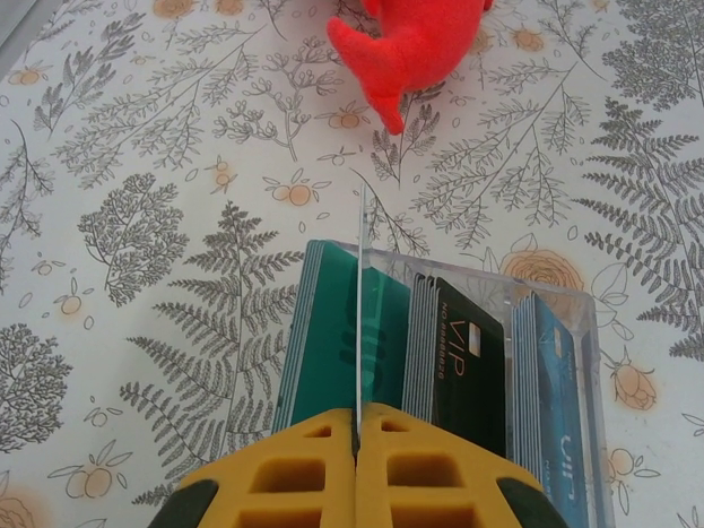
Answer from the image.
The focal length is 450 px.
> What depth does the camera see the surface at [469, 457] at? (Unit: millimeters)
69 millimeters
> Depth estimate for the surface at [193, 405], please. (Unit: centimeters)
18.8 centimeters
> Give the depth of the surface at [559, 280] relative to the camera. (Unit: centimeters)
21.4 centimeters
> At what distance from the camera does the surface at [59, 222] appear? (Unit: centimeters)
22.7 centimeters
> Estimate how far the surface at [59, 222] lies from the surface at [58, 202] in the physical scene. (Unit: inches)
0.5 inches
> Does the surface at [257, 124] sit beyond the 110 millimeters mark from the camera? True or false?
true
